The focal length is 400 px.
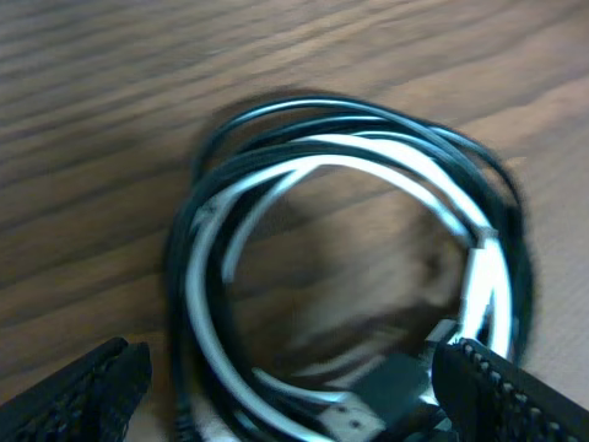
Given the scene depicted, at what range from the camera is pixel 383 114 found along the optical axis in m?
0.14

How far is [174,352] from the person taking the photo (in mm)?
118

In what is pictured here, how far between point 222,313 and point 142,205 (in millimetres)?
43

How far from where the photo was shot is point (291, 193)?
14.0 cm

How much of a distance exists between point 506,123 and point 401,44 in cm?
5.6

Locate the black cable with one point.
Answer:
(268, 114)

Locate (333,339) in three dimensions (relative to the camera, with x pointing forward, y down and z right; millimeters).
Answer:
(134, 40, 13)

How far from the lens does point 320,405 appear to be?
118 millimetres

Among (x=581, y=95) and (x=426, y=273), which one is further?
(x=581, y=95)

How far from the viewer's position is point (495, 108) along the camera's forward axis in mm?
170

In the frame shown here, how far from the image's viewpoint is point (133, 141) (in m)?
0.13

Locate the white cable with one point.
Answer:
[374,168]

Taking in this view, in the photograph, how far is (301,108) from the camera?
14.7 centimetres

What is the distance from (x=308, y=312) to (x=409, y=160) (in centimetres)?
6.1

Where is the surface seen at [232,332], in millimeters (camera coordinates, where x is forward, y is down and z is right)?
(121, 34, -19)

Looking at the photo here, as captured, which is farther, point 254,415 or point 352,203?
point 352,203

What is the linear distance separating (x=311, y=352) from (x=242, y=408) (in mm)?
33

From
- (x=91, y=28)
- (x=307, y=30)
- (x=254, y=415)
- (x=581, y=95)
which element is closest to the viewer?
(x=254, y=415)

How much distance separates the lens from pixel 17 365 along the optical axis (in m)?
0.11
